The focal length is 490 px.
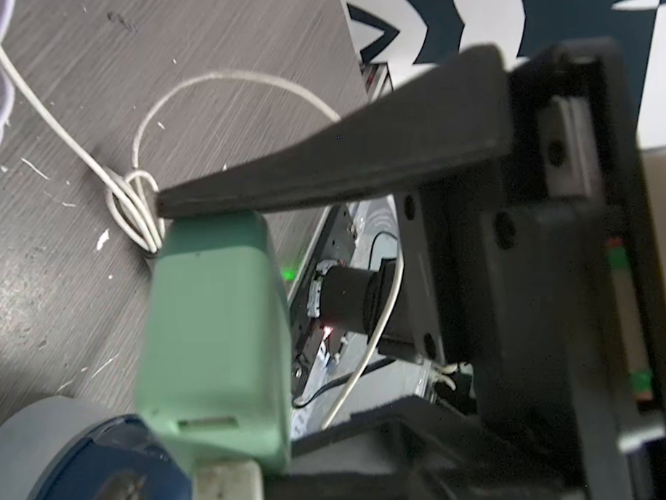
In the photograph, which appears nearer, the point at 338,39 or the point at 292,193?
the point at 292,193

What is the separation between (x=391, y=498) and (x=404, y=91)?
0.247 ft

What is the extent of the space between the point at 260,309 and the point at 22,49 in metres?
0.214

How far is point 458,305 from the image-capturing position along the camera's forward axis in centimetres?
13.8

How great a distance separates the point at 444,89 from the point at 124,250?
243mm

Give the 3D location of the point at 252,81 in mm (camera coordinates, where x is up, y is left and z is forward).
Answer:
(130, 67, 391)

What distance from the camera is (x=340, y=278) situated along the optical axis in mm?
496

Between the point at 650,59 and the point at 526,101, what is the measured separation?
1.828 ft

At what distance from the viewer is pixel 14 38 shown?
0.211 meters

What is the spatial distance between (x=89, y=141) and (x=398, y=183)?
220 mm

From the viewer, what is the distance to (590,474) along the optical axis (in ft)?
0.334

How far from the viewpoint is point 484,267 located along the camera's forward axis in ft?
0.402

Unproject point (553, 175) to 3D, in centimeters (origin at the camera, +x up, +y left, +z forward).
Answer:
(1.5, -4.6, 11.2)

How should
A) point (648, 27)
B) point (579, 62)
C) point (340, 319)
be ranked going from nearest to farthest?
point (579, 62)
point (340, 319)
point (648, 27)

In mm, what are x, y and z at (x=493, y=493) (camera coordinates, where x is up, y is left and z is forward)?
(-44, -30, 103)

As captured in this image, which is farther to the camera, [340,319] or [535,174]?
[340,319]

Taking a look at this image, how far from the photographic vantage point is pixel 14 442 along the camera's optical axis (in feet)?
0.698

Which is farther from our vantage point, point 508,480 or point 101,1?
point 101,1

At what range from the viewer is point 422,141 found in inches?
3.73

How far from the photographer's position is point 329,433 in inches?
5.34

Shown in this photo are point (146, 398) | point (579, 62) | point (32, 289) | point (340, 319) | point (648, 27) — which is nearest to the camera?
point (146, 398)

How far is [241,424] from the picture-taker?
0.080m
